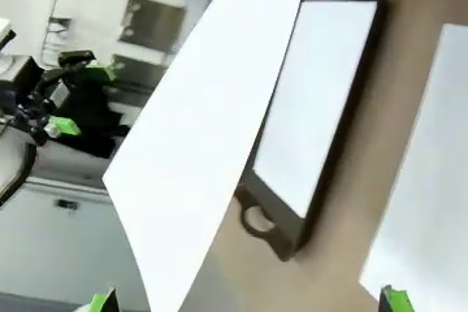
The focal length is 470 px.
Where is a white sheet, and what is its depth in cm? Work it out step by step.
Position in the image: (329, 38)
Edges: (279, 198), (340, 2)
Size in the image = √((340 - 279)² + (198 - 2)²) = 205 px
Real size ≈ 30.1 cm
Depth = focal length × real size / size in the image = 470 × 30.1 / 205 = 69.0 cm
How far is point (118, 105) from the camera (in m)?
3.88
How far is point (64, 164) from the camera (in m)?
4.15
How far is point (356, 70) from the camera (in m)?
0.54
